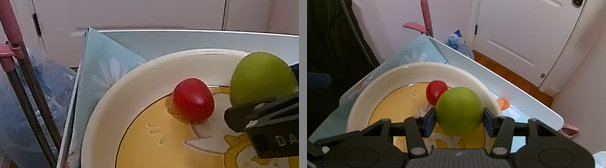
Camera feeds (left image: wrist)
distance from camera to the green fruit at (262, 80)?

20.3 cm.

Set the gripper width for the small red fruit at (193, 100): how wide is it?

3.5 cm.

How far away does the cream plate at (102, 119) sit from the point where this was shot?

22.6 cm.

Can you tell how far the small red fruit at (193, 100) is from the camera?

23.9 cm.

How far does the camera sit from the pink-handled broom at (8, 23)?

38.8 cm.

